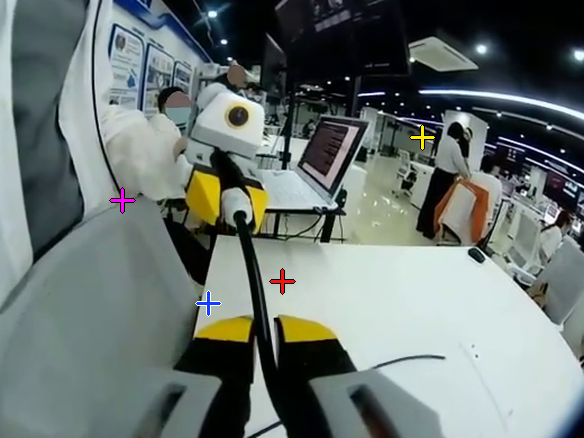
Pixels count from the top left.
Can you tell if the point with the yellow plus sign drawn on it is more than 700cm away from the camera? no
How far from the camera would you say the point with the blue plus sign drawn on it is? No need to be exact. roughly 43cm
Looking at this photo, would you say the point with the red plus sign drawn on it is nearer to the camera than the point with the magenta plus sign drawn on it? no
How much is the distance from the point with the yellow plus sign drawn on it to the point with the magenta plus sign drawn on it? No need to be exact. roughly 597cm
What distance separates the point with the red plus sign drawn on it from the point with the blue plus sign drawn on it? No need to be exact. roughly 18cm
